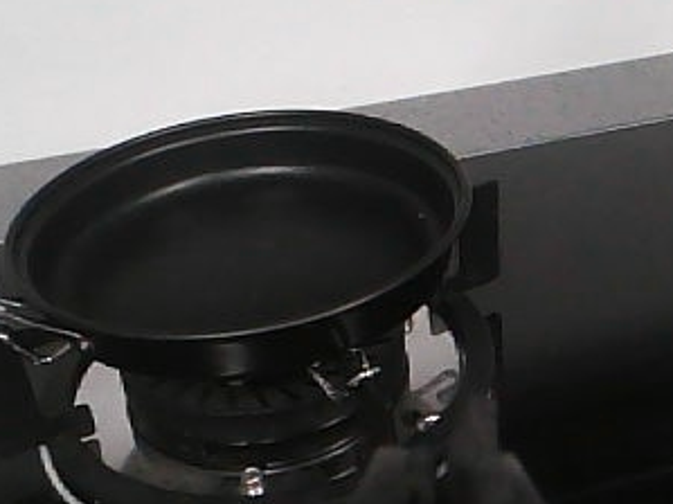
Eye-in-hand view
Which is closer to the camera if you compare the point at (550, 97) and the point at (82, 282)? -> The point at (82, 282).
Depth of the point at (7, 131) from the viewer? -> 654 millimeters.
Check: the point at (318, 151) nearer than 1100 millimeters to camera? (yes/no) -> Yes.
Find the depth of the point at (75, 25). -> 633 millimeters.
